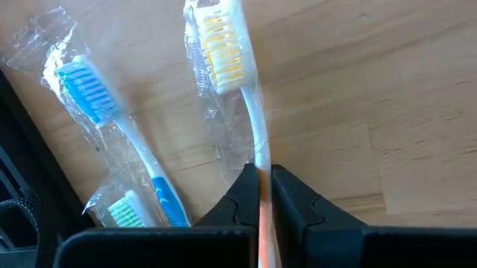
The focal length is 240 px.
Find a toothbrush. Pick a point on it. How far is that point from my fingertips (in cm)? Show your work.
Where the fingertips would meet: at (262, 178), depth ~ 11.0 cm
Toothbrush: at (85, 85), depth ~ 8.9 cm
Forward = object depth - fingertip depth = 8.9 - 11.0 = -2.1 cm
Right of the fingertips ~ -6.7 cm
Down from the fingertips ~ -3.8 cm
Distance = sqrt(forward**2 + right**2 + down**2) = sqrt((-2.1)**2 + (-6.7)**2 + (-3.8)**2) = 8.0 cm
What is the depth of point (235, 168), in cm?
9.4
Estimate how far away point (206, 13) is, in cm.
7.0
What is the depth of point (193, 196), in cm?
10.4
